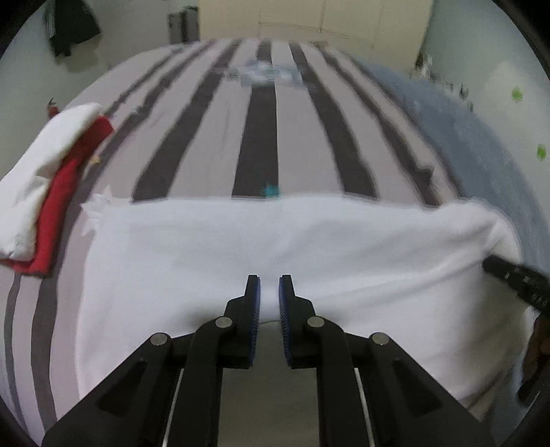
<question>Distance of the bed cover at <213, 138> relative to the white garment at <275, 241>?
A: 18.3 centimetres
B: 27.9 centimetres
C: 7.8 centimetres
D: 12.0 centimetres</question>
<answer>A: 18.3 centimetres</answer>
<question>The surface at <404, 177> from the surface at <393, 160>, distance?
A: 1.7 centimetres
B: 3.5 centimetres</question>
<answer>B: 3.5 centimetres</answer>
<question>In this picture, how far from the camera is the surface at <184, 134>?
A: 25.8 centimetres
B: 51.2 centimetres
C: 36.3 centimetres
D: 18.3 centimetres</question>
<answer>A: 25.8 centimetres</answer>
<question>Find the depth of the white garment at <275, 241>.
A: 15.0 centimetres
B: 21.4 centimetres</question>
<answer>A: 15.0 centimetres</answer>
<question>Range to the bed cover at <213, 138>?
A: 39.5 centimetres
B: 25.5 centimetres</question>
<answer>B: 25.5 centimetres</answer>
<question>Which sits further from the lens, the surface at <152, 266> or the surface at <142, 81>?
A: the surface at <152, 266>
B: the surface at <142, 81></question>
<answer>B: the surface at <142, 81></answer>
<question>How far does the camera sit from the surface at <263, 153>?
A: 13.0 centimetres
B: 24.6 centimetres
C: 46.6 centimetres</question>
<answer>B: 24.6 centimetres</answer>
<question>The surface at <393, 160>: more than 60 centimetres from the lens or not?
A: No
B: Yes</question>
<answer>A: No</answer>
